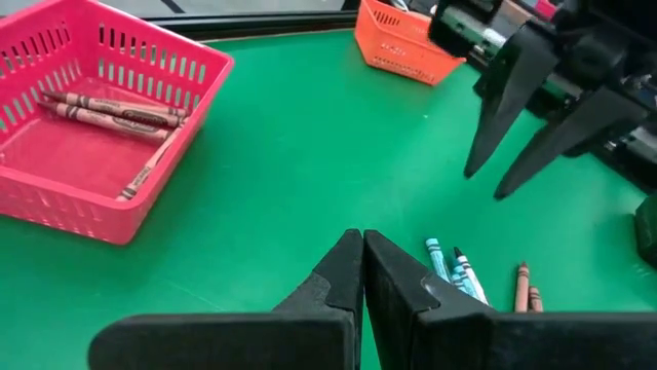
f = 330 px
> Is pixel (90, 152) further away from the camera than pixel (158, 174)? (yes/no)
yes
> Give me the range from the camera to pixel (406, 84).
19.7 in
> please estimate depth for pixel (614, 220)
18.2 in
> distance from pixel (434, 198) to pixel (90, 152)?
11.2 in
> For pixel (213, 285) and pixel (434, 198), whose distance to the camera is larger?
pixel (434, 198)
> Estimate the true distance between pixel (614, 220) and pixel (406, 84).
13.8 in
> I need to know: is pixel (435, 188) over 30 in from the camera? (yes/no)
no
